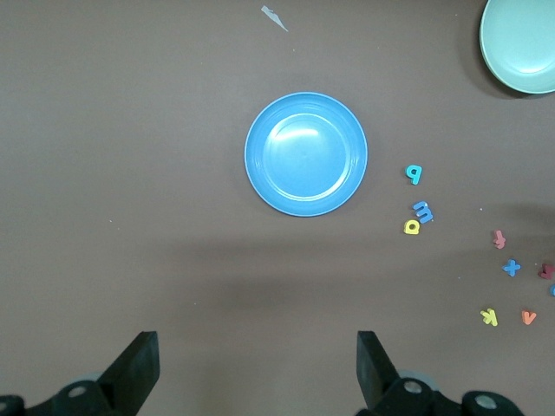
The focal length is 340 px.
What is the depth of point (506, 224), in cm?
58.9
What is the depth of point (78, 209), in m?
0.561
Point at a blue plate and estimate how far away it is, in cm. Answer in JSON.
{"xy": [305, 146], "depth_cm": 55.2}
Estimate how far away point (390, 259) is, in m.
0.591
